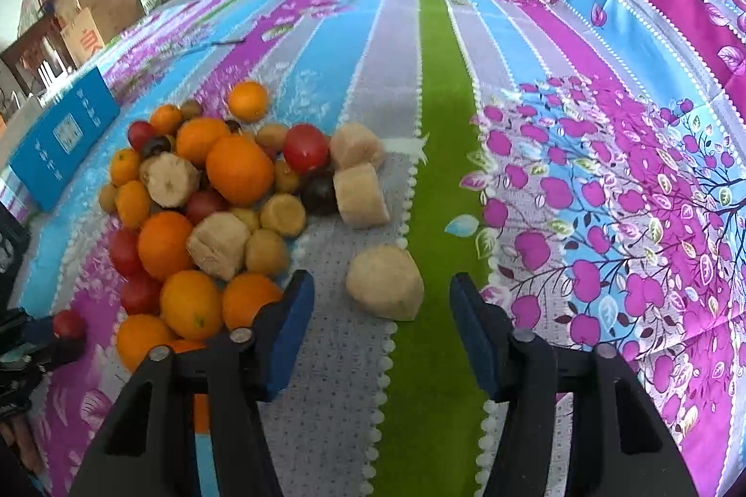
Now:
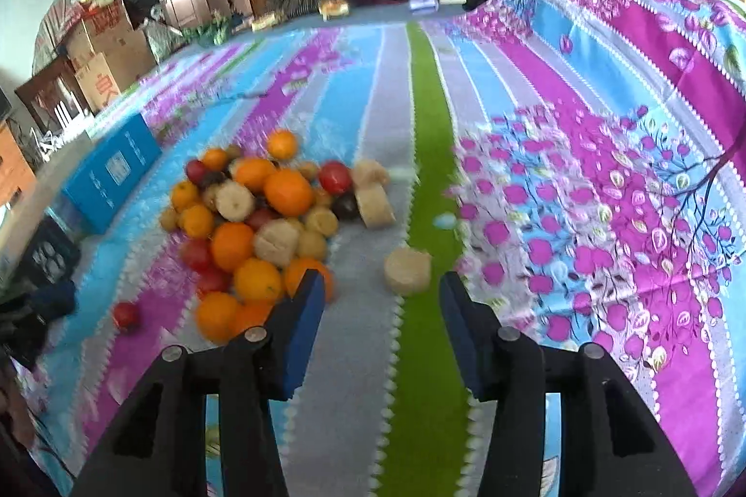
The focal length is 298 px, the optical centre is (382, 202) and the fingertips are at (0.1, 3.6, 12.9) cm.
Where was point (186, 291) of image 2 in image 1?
[119, 297]
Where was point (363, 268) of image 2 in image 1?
[337, 285]
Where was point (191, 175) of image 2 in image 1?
[132, 141]
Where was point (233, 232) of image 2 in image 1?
[162, 225]
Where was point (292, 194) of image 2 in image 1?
[238, 173]
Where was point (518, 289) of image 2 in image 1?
[557, 336]
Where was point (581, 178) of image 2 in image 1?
[629, 177]
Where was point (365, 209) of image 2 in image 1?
[345, 198]
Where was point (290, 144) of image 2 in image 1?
[256, 99]
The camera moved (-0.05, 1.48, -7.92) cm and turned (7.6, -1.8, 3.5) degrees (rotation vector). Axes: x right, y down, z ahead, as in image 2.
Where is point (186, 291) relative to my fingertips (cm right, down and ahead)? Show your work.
Same point in image 1: (119, 297)
Lens distortion: too large to triangulate
Depth by eye ≈ 20.7 cm
Right of the camera ≈ -16.9 cm
Down from the camera ≈ 7.6 cm
From the fingertips = (right, down, depth) − fingertips = (-16.9, 7.6, 20.7) − (0.1, 3.6, 12.9) = (-17.0, 4.0, 7.8) cm
Would closing now pinch that exact spot? no
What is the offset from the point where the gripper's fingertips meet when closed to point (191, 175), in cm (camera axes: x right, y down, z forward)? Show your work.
Same point in image 1: (132, 141)
Lens distortion: too large to triangulate
Depth by eye ≈ 27.1 cm
Right of the camera ≈ -20.6 cm
Down from the camera ≈ -2.9 cm
From the fingertips = (right, down, depth) − fingertips = (-20.6, -2.9, 27.1) − (0.1, 3.6, 12.9) = (-20.7, -6.5, 14.2) cm
Would closing now pinch that exact spot? no
